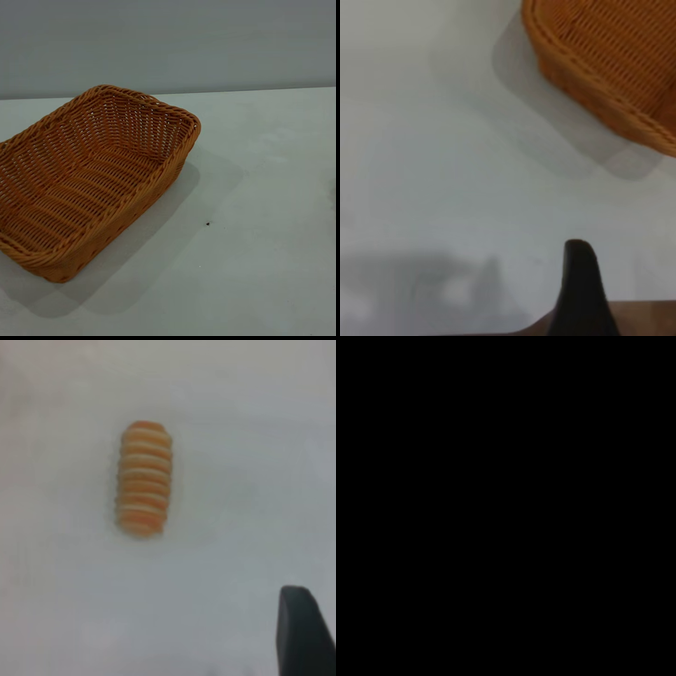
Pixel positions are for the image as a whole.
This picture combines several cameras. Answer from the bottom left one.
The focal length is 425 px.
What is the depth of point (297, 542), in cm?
51.8
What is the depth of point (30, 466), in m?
0.51
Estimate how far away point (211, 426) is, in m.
0.56
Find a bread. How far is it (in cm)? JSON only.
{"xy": [144, 476], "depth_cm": 48.0}
